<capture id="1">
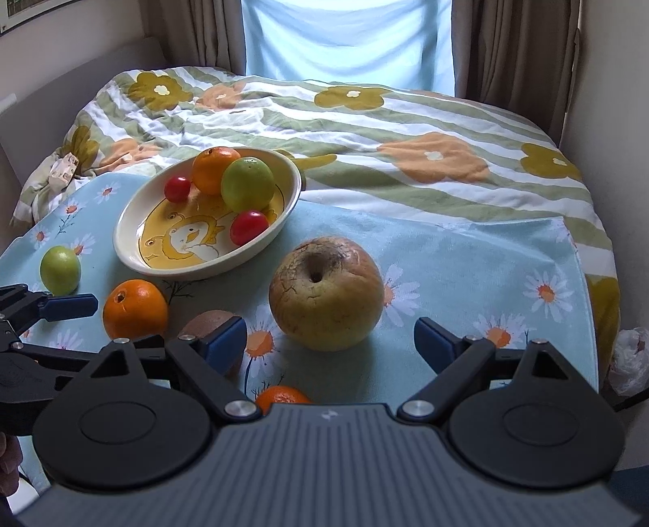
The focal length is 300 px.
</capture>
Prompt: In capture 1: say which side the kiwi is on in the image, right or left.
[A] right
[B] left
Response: B

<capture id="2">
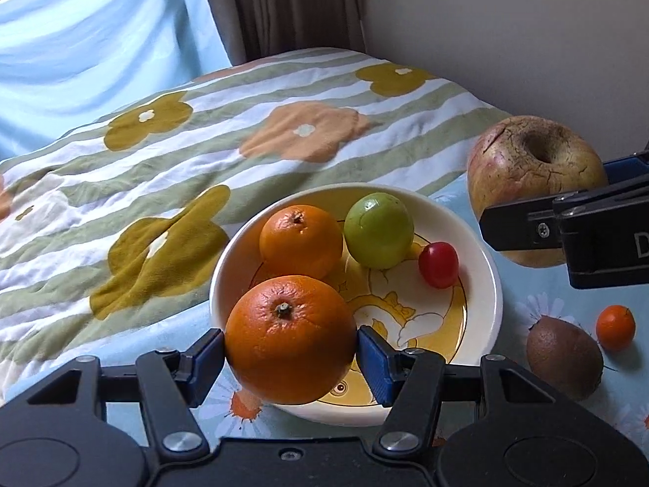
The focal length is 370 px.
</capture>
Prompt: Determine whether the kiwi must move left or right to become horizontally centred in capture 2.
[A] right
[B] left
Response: B

